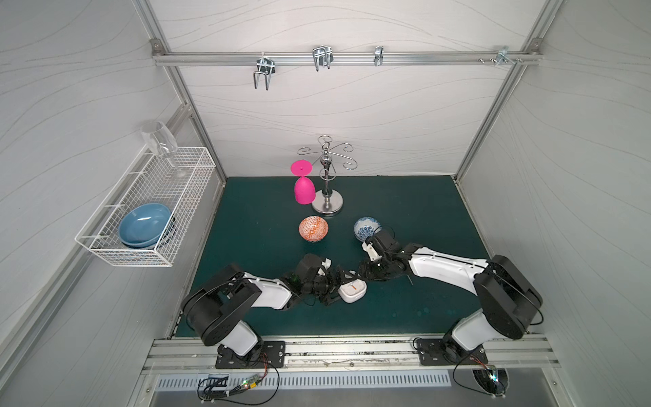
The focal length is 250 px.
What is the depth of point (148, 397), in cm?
68.3
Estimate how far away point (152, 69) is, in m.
0.786
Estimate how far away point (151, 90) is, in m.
0.769
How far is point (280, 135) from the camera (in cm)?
106.5
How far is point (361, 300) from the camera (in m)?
0.845
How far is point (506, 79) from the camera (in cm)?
89.7
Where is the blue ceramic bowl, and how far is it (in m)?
(142, 226), 0.627 m
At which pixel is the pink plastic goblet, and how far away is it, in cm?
(306, 191), 92.5 cm
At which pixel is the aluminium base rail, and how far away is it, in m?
(301, 352), 0.761 m
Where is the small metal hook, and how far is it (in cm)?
(379, 57), 79.4 cm
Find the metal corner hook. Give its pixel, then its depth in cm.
(502, 56), 77.7 cm
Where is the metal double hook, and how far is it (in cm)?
(266, 65), 79.5 cm
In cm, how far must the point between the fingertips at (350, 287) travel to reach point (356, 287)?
2.3
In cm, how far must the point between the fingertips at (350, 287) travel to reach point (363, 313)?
9.4
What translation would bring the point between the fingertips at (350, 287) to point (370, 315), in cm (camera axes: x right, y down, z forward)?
6.6, 8.8, -1.2
